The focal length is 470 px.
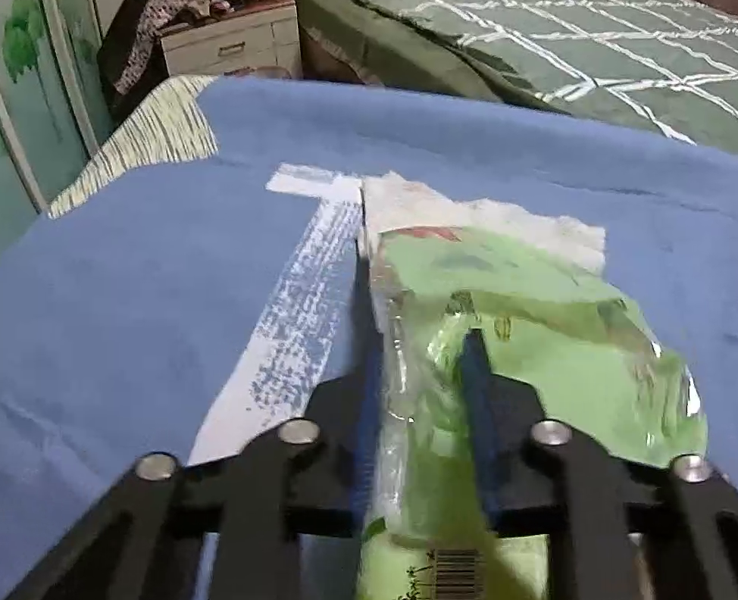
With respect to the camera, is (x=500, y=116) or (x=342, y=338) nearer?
(x=342, y=338)

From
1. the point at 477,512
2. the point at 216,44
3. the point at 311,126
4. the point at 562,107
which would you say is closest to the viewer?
the point at 477,512

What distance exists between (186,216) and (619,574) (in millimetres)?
299

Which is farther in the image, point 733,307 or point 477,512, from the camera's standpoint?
point 733,307

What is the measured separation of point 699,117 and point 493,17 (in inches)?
27.71

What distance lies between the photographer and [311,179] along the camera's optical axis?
0.991 ft

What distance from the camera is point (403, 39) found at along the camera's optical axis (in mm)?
1132

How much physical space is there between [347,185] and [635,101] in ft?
2.405

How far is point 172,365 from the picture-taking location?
0.215m

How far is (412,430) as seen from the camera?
0.118 m

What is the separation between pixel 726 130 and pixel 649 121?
18.9 centimetres

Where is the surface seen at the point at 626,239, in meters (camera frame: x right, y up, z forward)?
(0.149, 0.032, 0.239)

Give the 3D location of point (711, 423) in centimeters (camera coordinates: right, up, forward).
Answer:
(14.9, -6.3, 16.3)

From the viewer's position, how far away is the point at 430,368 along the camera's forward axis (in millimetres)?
124

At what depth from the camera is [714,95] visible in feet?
2.508

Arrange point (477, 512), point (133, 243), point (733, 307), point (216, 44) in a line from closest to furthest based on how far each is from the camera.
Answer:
point (477, 512), point (733, 307), point (133, 243), point (216, 44)

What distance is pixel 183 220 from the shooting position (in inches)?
11.26

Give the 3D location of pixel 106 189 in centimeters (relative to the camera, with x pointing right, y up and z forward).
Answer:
(-21.1, 7.8, 32.0)

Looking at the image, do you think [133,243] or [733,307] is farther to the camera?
[133,243]

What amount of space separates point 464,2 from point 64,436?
60.23 inches

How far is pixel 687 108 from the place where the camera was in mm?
720

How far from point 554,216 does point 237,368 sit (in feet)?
0.640

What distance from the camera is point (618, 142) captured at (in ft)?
0.904
